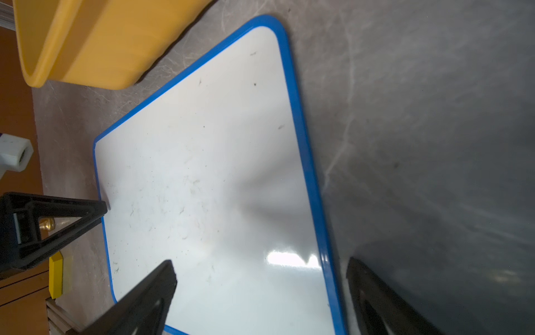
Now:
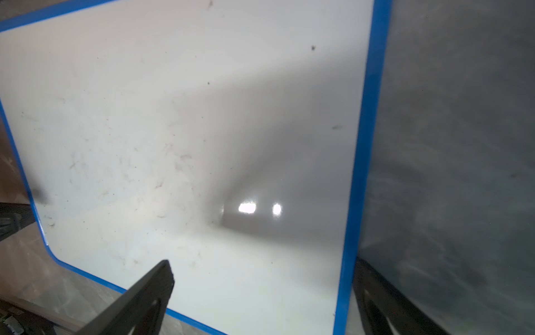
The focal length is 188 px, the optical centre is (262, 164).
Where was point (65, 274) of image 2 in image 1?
hidden
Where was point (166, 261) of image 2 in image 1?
on the gripper
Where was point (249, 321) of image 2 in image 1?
out of view
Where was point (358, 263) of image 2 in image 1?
on the gripper
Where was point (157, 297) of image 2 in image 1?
on the gripper
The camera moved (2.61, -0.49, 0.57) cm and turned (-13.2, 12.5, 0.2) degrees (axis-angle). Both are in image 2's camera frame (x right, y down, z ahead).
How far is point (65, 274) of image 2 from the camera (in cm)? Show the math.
Match in image 1: hidden, so can't triangulate
Depth by eye ≈ 21.6 cm
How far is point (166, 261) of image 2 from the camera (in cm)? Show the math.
Match in image 1: it moves with the camera, so can't triangulate
Depth by eye ≈ 9.3 cm
